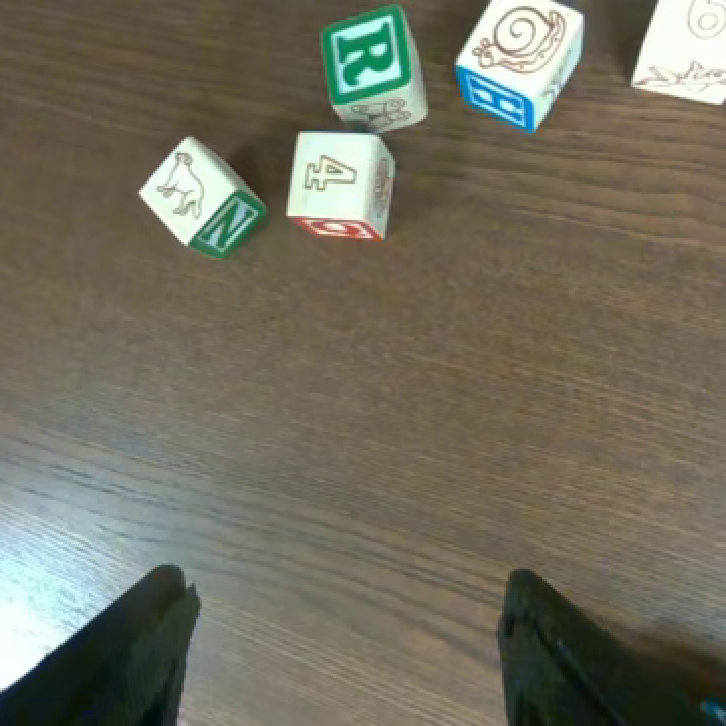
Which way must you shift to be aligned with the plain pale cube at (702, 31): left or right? Right.
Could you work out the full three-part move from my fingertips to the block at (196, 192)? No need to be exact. Left 5 cm, up 3 cm, forward 18 cm.
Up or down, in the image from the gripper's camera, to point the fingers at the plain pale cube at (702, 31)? Up.
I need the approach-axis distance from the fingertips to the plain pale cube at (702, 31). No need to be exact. 15 cm.
